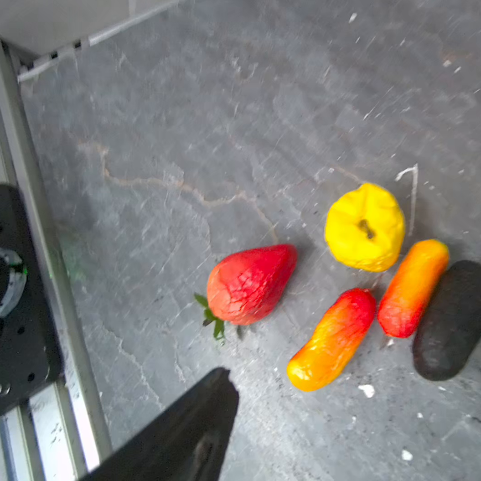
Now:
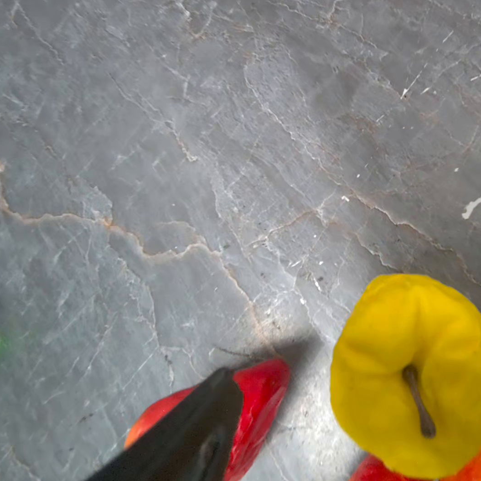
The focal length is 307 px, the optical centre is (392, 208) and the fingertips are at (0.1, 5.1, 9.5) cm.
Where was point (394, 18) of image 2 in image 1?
[361, 78]
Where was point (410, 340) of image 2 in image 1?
[363, 209]
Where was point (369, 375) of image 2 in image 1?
[344, 223]
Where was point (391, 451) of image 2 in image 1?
[354, 247]
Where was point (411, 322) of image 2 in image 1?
[364, 201]
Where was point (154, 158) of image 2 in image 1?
[214, 147]
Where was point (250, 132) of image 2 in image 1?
[275, 134]
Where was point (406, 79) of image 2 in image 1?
[367, 109]
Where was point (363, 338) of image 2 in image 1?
[341, 209]
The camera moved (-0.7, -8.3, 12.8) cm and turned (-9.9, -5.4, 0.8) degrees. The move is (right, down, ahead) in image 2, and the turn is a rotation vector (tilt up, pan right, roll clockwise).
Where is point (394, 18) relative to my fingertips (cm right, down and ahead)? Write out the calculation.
Same point in image 1: (361, 78)
Lens distortion: small
With the camera's turn undone = (361, 78) rotated by (9.9, 5.4, -0.8) degrees = (386, 11)
Parallax in x = 386 − 394 = -8 px, too small to triangulate
Depth ≈ 18.5 cm
Right of the camera ≈ 0.1 cm
Down from the camera ≈ -10.7 cm
Offset = (right, down, depth) − fingertips = (0.1, -10.7, 18.5) − (0.1, 5.1, 9.5) = (0.0, -15.8, 9.0) cm
Would the fingertips close on that exact spot? no
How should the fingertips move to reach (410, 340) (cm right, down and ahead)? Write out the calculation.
Same point in image 1: (363, 209)
Lens distortion: small
With the camera's turn undone = (363, 209) rotated by (9.9, 5.4, -0.8) degrees = (392, 156)
Parallax in y = 156 − 340 = -184 px
Pixels from centre = 156 − 208 = -52 px
Depth = (focal length × move down − pixels from centre × move ahead) / parallax = (307 × (-8.3) − (-52) × 12.8) / (-184) = (-2548.1 − (-665.6)) / (-184) = -1882.5 / (-184) = 10.2 cm
Right of the camera ≈ 0.6 cm
Down from the camera ≈ 4.1 cm
Offset = (right, down, depth) − fingertips = (0.6, 4.1, 10.2) − (0.1, 5.1, 9.5) = (0.5, -1.0, 0.7) cm
Would the fingertips close on that exact spot? maybe
